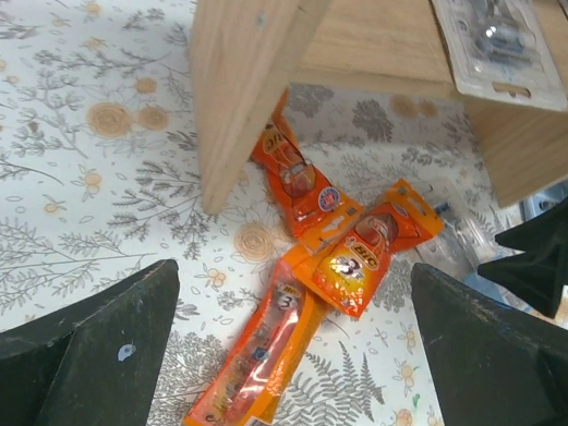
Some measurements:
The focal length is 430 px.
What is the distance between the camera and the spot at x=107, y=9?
~0.464 m.
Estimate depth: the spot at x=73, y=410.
~0.082 m.
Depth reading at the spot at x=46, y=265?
~0.350 m.
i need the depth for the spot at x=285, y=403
~0.368 m.
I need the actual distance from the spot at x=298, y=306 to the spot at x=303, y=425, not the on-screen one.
~0.103 m.
